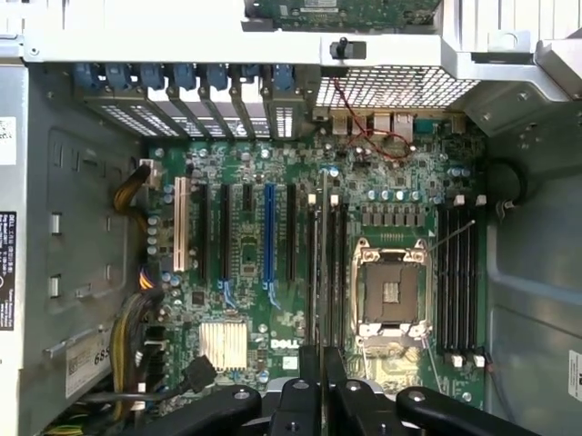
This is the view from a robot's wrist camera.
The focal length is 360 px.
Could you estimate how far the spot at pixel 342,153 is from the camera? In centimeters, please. 32.5 cm.
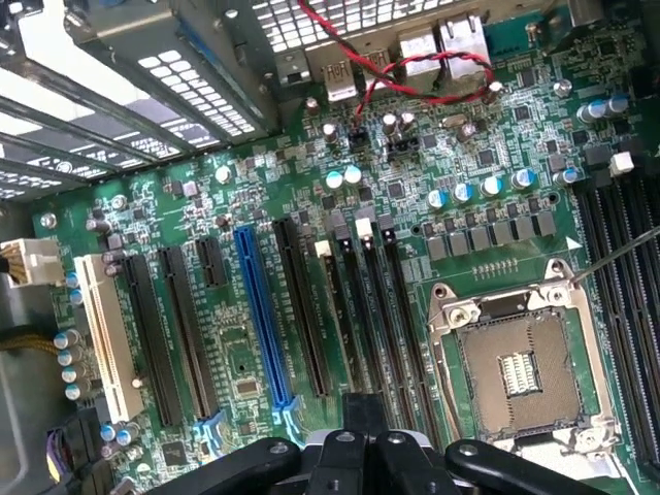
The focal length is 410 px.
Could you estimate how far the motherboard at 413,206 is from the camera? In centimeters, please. 20.1 cm.
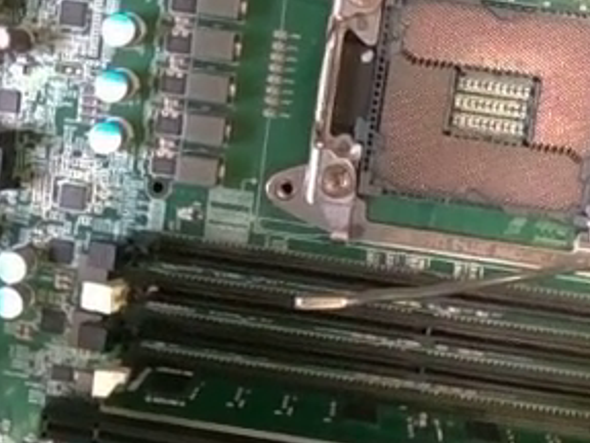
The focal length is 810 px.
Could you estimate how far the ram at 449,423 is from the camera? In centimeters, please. 20.2 cm.
